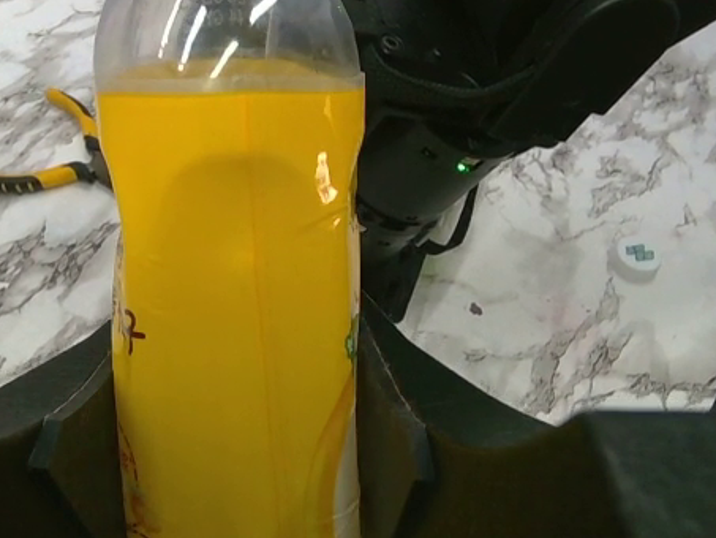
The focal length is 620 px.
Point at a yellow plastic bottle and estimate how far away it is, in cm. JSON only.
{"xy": [231, 79], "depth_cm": 8.0}
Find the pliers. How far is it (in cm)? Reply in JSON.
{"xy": [79, 170], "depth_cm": 47.3}
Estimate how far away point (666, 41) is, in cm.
16.7
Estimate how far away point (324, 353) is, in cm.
9.2
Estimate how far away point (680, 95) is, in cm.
52.0
